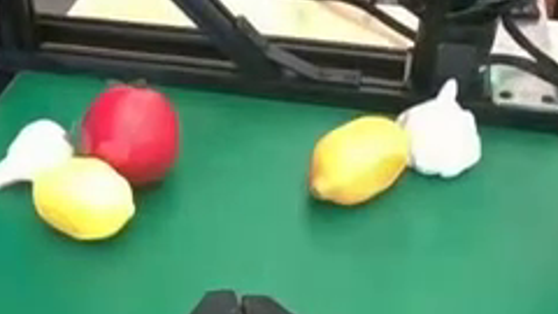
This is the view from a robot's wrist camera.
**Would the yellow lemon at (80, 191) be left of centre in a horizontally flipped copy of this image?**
no

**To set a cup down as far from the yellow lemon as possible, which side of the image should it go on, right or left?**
right

